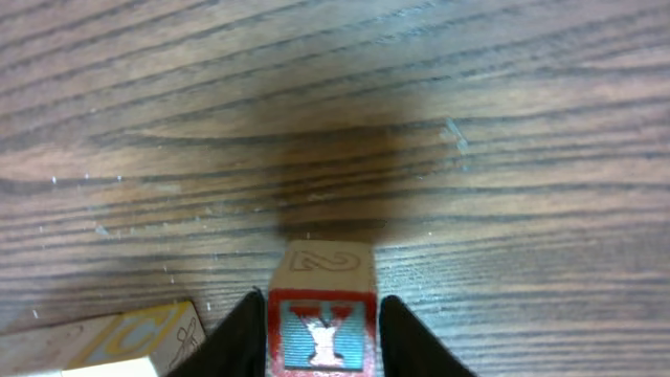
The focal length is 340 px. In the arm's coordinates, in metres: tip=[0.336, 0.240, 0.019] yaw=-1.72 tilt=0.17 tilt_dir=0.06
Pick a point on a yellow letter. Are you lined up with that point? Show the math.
Yellow letter: at (132, 337)
Going straight down, the gripper lands at: (331, 311)
Error right in the picture ≈ -0.068 m
Error up in the picture ≈ -0.020 m
Picture right, in the arm's axes = (cos(yaw), sin(yaw)) = (cos(-1.72), sin(-1.72)) = (-0.149, -0.989)
Picture up, in the arm's axes = (-sin(yaw), cos(yaw)) = (0.989, -0.149)
Move = error right × picture right + error up × picture up = -0.068 × (-0.149, -0.989) + (-0.020) × (0.989, -0.149) = (-0.010, 0.070) m
Goal = tip + move = (0.336, 0.240) + (-0.010, 0.070) = (0.326, 0.310) m
Length of the move = √((-0.010)² + 0.070²) = 0.071 m
Lined up (within 0.02 m)? 0.071 ≥ 0.02, so no
